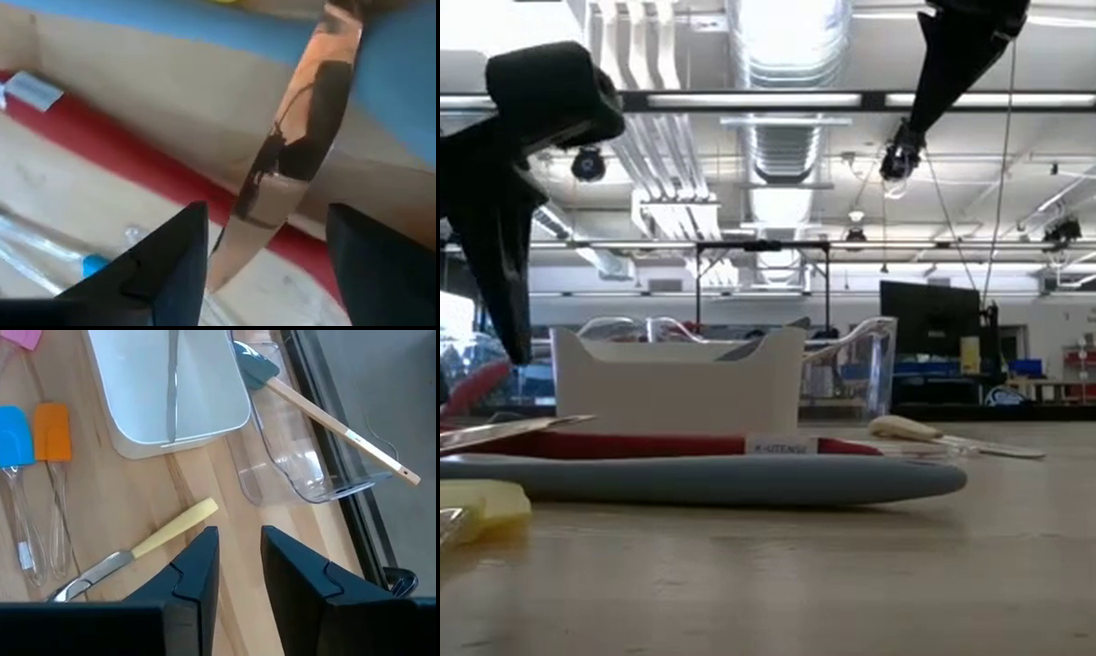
Input: what's the side-to-side gap from the fingers to the grey-blue spatula at (207,17)
Roughly is fine. Tell me briefly.
Output: About 0.02 m left, I think.
Input: In this image, is the shiny metal knife at (297,128) less than 0.04 m from the tips of the fingers?
Output: yes
Input: left or right to line up w/ the red handle at (121,153)? Answer in a sentence.
Output: I'd say left.
Input: To point my fingers straight at the grey-blue spatula at (207,17), up or down in my image? Answer in a sentence.
Output: The gripper should go up.
